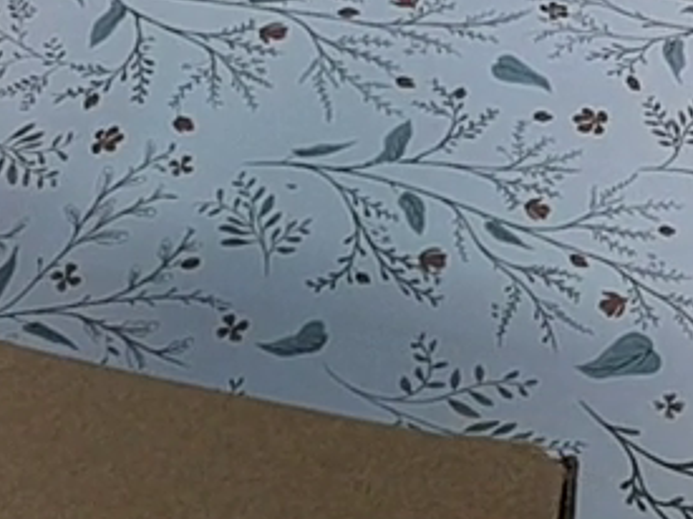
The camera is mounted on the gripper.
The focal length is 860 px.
How far is the surface at (137, 321) from where the picture was taken?
~0.357 m.
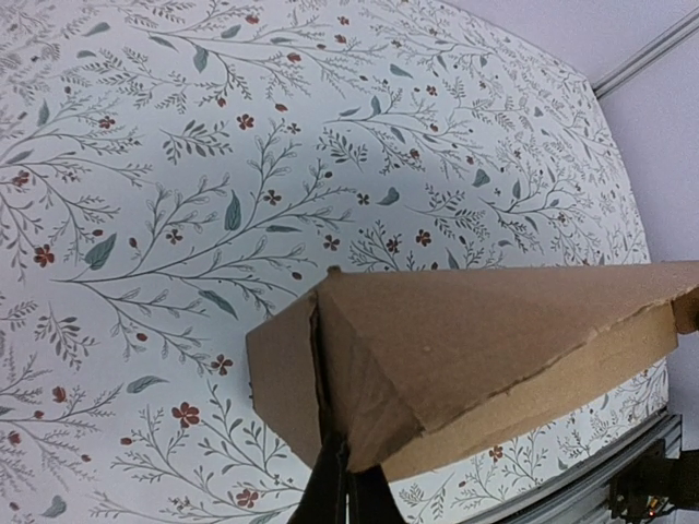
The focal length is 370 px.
How far is the surface at (217, 176) from where the picture was taken?
~0.292 m.
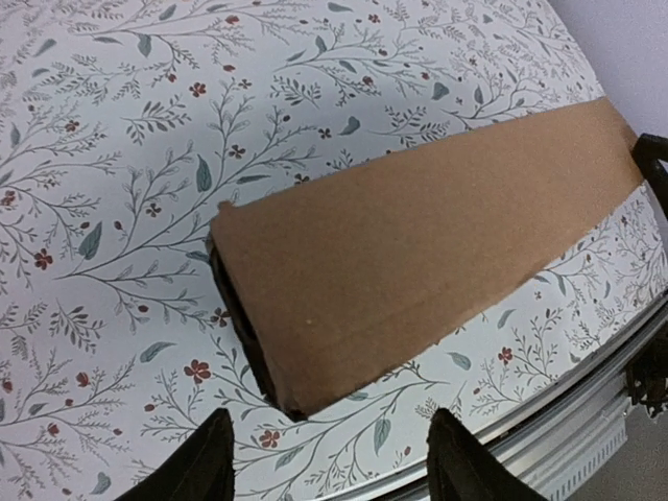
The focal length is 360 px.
How far is the surface at (200, 300) from where the picture was taken?
~0.261 m.
